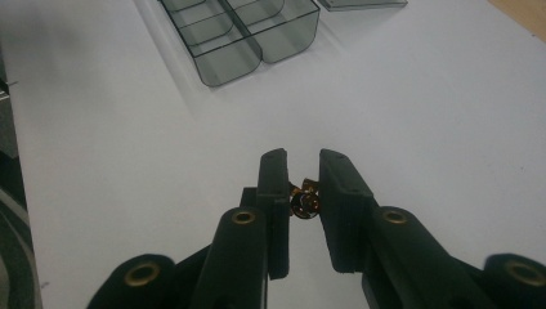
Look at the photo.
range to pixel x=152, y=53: 0.29 meters
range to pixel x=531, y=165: 0.24 meters
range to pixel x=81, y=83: 0.27 meters
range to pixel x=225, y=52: 0.24 meters
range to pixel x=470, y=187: 0.23 meters
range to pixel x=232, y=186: 0.23 meters
